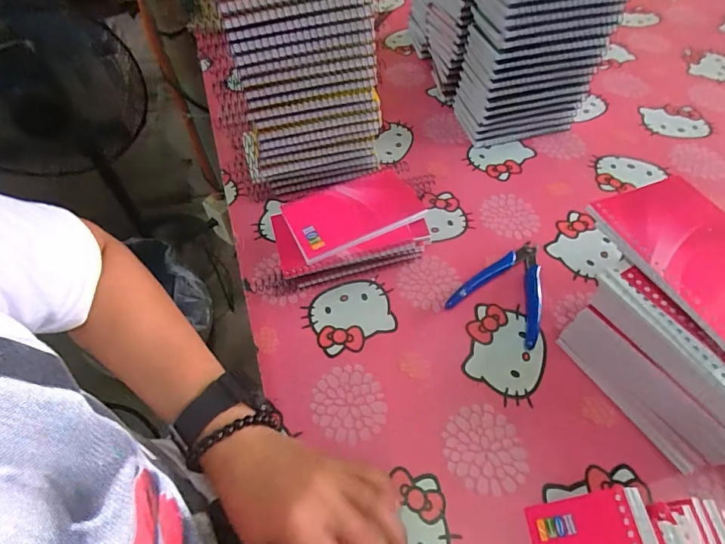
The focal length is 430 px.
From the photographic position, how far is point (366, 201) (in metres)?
0.451

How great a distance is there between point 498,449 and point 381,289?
0.178 metres

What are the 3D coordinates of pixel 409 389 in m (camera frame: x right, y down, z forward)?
(0.040, 0.101, 0.373)

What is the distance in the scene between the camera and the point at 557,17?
441 mm

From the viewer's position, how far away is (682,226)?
29.7 cm

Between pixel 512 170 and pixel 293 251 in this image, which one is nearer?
pixel 293 251

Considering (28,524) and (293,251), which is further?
(293,251)

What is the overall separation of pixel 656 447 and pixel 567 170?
32.6 centimetres

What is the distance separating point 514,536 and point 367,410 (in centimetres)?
13.8

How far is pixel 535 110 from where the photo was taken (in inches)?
21.07

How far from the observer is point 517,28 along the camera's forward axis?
43.8 centimetres

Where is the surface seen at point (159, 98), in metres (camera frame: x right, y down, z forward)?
(-0.739, -0.630, 1.576)

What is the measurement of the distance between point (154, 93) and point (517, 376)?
5.407ft

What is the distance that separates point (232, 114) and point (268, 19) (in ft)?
0.317

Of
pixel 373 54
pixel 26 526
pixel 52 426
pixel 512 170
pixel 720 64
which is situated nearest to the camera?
pixel 26 526

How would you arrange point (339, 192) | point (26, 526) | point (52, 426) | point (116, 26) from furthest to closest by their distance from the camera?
point (116, 26) → point (339, 192) → point (52, 426) → point (26, 526)

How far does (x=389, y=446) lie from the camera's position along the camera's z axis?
34.6cm

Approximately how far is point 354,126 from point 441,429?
12.37 inches

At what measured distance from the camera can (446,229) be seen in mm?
482

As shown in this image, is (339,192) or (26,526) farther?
(339,192)

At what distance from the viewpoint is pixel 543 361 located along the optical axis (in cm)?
38.2

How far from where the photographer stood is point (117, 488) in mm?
205

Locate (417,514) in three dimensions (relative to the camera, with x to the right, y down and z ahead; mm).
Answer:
(41, 178, 318)
